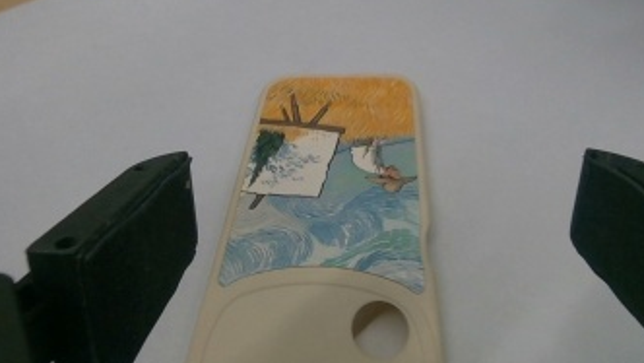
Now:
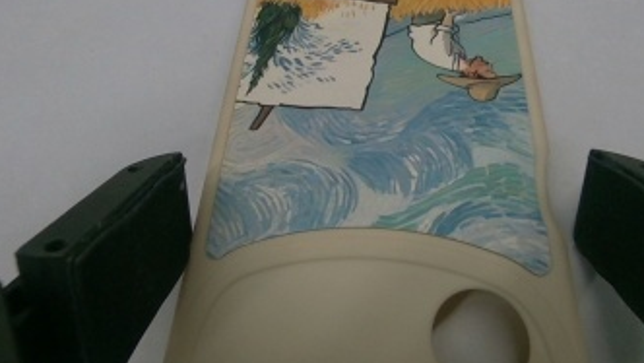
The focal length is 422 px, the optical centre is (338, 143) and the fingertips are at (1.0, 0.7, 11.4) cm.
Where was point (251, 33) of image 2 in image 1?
[252, 150]
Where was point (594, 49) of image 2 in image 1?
[470, 161]
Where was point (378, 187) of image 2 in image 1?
[326, 243]
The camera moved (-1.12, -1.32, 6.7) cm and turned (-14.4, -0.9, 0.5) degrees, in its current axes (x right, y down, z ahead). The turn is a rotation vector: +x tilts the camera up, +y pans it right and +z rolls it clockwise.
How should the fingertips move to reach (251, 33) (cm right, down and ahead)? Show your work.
Match in image 1: (252, 150)
Lens distortion: small
Without the rotation = (252, 150) rotated by (14.4, 0.9, -0.5) degrees = (256, 43)
Parallax in y = 43 − 33 = 10 px
Pixels from centre = 43 − 143 = -100 px
Depth = (focal length × move down − pixels from centre × move ahead) / parallax = (422 × (-1.32) − (-100) × 6.7) / 10 = (-557.04 − (-670)) / 10 = 112.96 / 10 = 11.3 cm
Right of the camera = (x − centre x) × depth / focal length = (251 − 338) × 11.3 / 422 = -2.3 cm
Down from the camera = (y − centre y) × depth / focal length = (33 − 143) × 11.3 / 422 = -2.9 cm
From the fingertips = (right, down, depth) − fingertips = (-2.3, -2.9, 11.3) − (1.0, 0.7, 11.4) = (-3.3, -3.6, -0.1) cm
Between the fingers? no
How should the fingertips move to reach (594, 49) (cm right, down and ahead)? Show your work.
Match in image 1: (470, 161)
Lens distortion: small
Without the rotation = (470, 161) rotated by (14.4, 0.9, -0.5) degrees = (480, 52)
Parallax in x = 480 − 594 = -114 px
Pixels from centre = 480 − 338 = 142 px
Depth = (focal length × move right − pixels from centre × move ahead) / parallax = (422 × (-1.12) − 142 × 6.7) / (-114) = (-472.64 − 951.4) / (-114) = -1424.04 / (-114) = 12.5 cm
Right of the camera = (x − centre x) × depth / focal length = (594 − 338) × 12.5 / 422 = 7.6 cm
Down from the camera = (y − centre y) × depth / focal length = (49 − 143) × 12.5 / 422 = -2.8 cm
From the fingertips = (right, down, depth) − fingertips = (7.6, -2.8, 12.5) − (1.0, 0.7, 11.4) = (6.6, -3.5, 1.1) cm
Between the fingers? no
